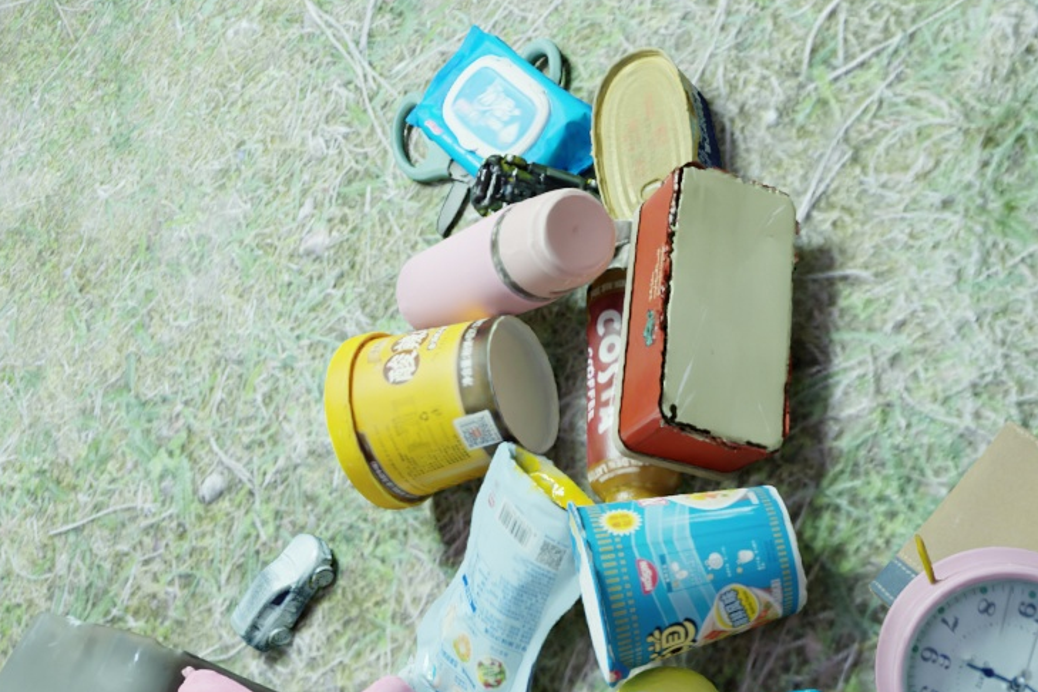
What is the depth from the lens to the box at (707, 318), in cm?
75.0
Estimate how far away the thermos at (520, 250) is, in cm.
85.2
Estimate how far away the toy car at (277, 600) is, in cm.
92.6
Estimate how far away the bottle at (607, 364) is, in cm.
79.2
